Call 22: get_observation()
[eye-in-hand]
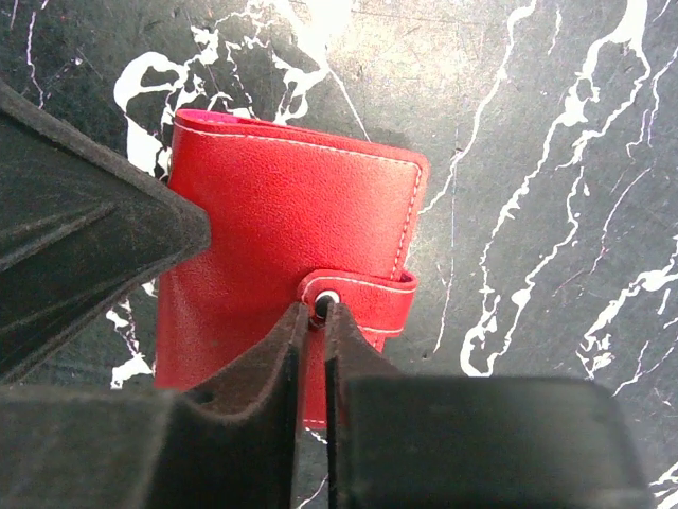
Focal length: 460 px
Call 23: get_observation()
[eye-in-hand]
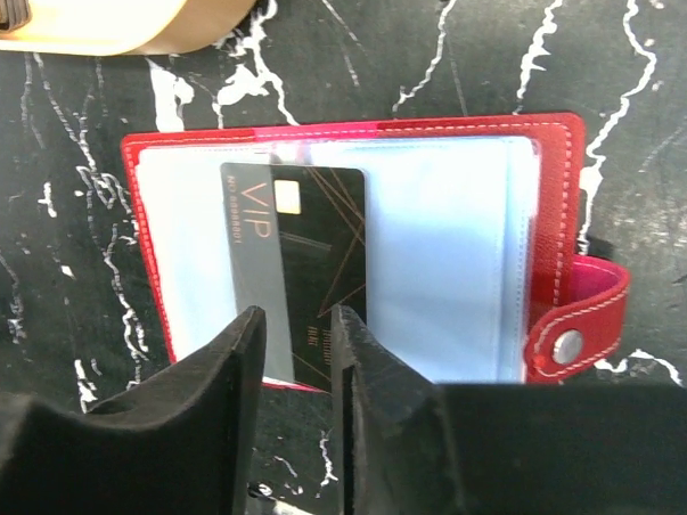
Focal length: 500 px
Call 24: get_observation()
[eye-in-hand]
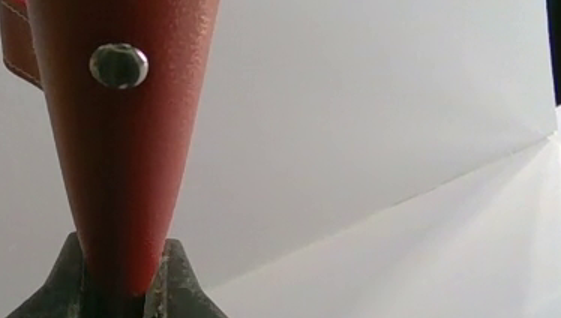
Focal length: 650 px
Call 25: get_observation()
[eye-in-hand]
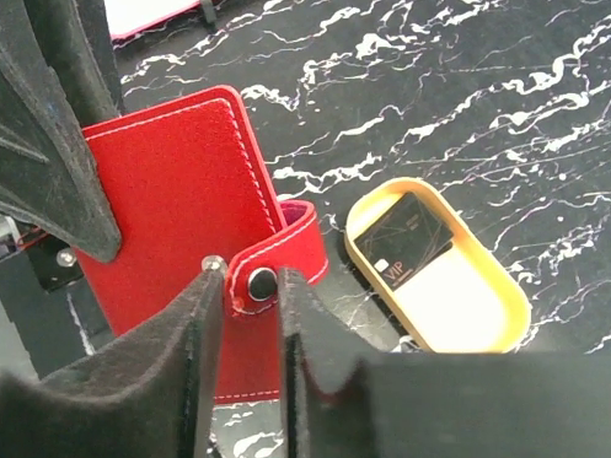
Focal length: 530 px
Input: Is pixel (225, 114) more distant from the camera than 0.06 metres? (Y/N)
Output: Y.
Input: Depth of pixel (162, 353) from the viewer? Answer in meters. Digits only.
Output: 0.083
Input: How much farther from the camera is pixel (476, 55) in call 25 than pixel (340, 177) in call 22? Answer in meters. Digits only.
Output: 0.495
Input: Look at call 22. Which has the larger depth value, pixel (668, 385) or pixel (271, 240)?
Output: pixel (668, 385)
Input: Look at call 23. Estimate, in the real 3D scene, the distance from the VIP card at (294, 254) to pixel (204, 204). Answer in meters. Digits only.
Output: 0.038
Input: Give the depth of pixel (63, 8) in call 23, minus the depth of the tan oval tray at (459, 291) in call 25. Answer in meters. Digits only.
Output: -0.360
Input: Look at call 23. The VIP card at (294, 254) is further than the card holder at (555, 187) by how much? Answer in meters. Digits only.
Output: 0.029
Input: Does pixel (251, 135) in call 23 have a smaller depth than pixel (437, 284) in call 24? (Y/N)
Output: Y.
